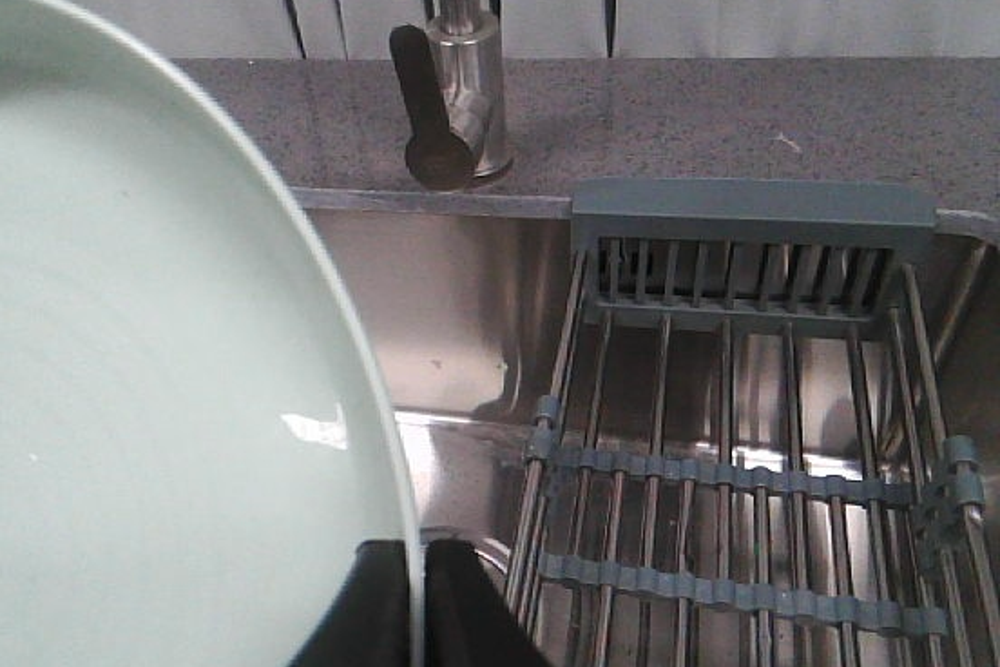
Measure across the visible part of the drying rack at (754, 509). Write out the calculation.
True span ≈ 18.8 cm
Edge pixels: (520, 509), (982, 509)
Span in the image = 982 - 520 = 462 px
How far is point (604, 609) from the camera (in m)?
0.439
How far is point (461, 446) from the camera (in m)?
0.685
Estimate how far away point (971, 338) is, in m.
0.499
